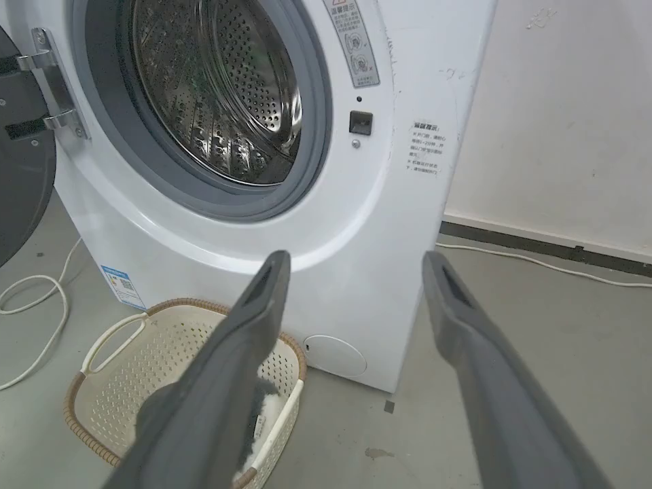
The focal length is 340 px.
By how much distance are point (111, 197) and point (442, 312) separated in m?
0.586

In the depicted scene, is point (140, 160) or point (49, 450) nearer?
point (140, 160)

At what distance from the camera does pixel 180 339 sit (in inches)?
24.38

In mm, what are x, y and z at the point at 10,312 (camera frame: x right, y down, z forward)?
(-713, 153, 763)

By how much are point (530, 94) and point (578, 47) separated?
0.116m

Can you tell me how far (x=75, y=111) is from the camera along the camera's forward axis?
462mm

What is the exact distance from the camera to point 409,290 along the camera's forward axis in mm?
409

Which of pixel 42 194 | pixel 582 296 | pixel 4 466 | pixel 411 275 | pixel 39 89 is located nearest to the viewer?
pixel 411 275

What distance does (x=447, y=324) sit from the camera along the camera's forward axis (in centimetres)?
8.4

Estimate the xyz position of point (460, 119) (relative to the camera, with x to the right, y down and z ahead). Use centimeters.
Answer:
(11.5, -10.7, 27.4)

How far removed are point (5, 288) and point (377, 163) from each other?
0.975 metres

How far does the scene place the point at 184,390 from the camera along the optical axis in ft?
0.219

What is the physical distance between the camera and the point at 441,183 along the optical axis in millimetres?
312

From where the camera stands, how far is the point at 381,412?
1.899 feet

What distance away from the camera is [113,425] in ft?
1.679

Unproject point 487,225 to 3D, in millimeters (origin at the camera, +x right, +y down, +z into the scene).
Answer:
(447, -54, 890)

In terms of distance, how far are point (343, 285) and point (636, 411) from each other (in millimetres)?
606

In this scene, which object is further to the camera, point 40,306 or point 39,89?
point 40,306

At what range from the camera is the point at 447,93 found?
0.265 m

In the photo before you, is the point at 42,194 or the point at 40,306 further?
the point at 40,306

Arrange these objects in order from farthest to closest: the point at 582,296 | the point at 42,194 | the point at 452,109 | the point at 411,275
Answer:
the point at 582,296, the point at 42,194, the point at 411,275, the point at 452,109

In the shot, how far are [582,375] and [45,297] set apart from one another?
46.41 inches

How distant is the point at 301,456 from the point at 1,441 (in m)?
0.502
